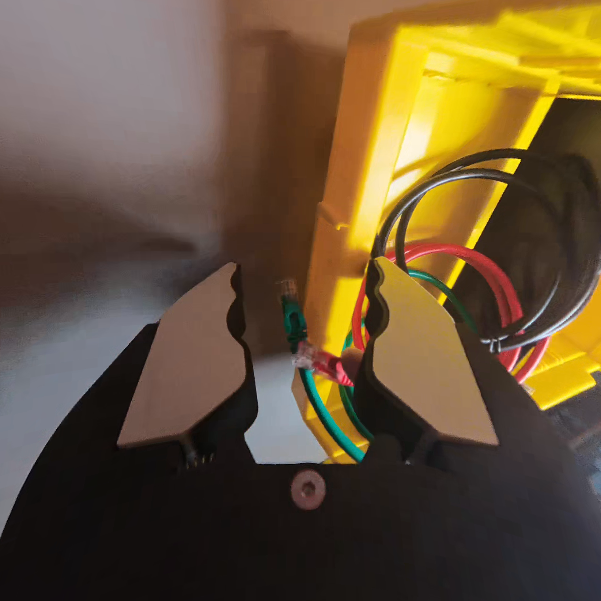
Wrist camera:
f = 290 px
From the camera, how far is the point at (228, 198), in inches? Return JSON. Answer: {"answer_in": 5.5}
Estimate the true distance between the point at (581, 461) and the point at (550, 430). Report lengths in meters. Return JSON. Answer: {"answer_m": 4.920}
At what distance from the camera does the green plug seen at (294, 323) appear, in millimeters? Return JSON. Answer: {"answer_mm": 145}
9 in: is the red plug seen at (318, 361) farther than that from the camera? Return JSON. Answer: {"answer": false}
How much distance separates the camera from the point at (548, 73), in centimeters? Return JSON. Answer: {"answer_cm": 10.3}
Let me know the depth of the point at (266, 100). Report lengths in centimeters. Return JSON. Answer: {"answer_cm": 11.9}
